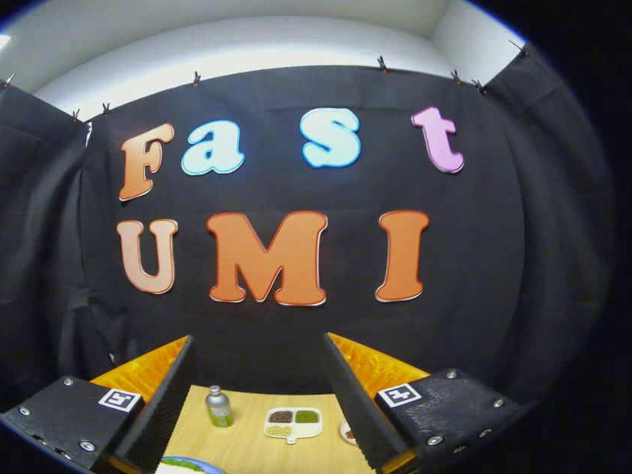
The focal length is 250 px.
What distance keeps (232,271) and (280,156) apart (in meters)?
0.461

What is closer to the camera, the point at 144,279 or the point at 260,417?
the point at 260,417

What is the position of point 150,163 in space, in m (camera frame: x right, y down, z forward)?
(-0.661, -0.356, 0.810)

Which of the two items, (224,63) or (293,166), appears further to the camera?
(224,63)

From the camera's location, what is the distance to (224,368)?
0.737 m

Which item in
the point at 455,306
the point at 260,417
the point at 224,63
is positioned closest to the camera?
the point at 260,417

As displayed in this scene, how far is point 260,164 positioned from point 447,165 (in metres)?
0.664

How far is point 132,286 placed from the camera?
30.58 inches

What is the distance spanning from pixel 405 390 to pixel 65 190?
4.655ft

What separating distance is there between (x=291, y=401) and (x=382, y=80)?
1408 millimetres

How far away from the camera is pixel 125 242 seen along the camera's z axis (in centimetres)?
78.3

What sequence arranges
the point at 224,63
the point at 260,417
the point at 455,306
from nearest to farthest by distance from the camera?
the point at 260,417 → the point at 455,306 → the point at 224,63

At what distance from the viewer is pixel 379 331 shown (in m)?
0.723

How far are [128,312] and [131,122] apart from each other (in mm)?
1071

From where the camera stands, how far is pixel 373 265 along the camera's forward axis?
739 mm

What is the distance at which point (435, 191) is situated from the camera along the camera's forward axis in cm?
75.6

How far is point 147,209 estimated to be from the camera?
2.592 feet

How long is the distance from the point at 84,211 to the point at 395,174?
1379mm

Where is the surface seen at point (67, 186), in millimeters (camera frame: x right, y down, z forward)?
(-1184, -301, 729)

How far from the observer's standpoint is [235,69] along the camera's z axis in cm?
89.5

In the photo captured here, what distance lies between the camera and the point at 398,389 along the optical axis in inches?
2.90

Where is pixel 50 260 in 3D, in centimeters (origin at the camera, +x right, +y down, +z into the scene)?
(-113.5, 12.4, 60.5)

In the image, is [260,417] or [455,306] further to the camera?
[455,306]
